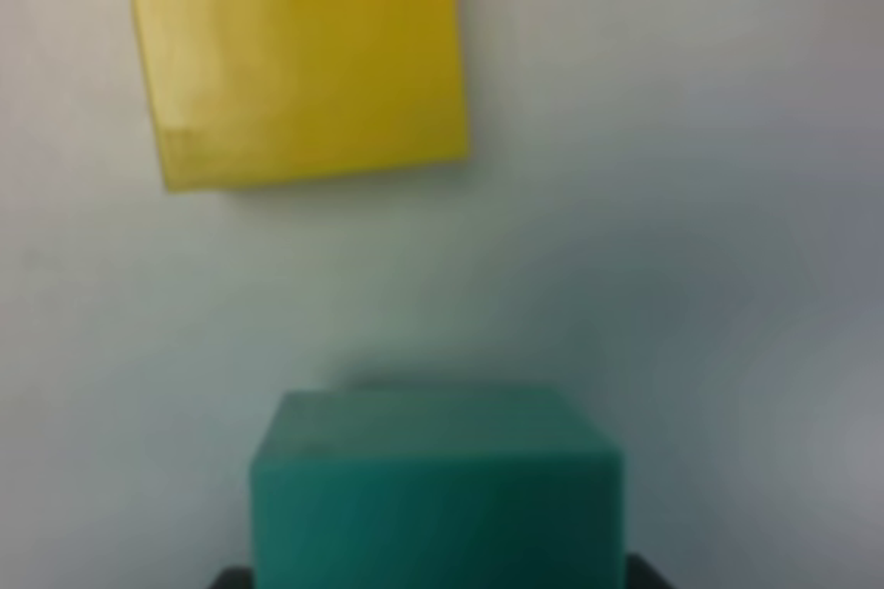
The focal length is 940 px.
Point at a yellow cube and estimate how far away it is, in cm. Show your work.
Location: (301, 85)
Edges: (149, 96), (462, 78)
Apparent size = √((462 - 149)² + (96 - 78)²) = 314 px
Actual size ≈ 3.9 cm
Depth = focal length · actual size / apparent size = 940 · 3.9 / 314 = 11.7 cm
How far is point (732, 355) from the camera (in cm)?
15.5
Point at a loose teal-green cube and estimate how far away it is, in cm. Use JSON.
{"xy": [437, 557], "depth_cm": 11.2}
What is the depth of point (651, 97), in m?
0.14
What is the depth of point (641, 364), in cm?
15.3
